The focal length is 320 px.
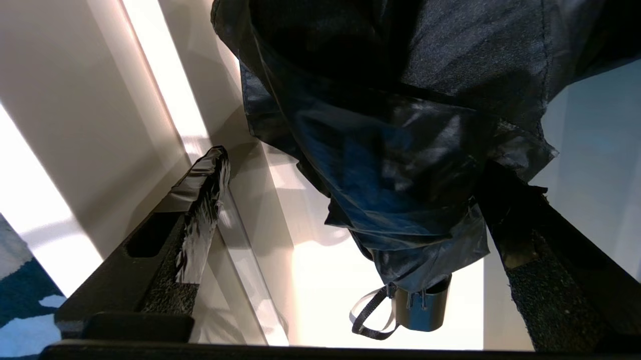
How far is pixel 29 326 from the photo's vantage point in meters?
0.702

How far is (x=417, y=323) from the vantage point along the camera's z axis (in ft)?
0.673

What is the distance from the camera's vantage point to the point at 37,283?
2.120 ft

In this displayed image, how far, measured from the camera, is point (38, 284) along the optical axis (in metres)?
0.648

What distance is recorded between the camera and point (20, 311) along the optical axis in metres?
0.683

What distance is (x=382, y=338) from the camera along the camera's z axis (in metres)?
0.262
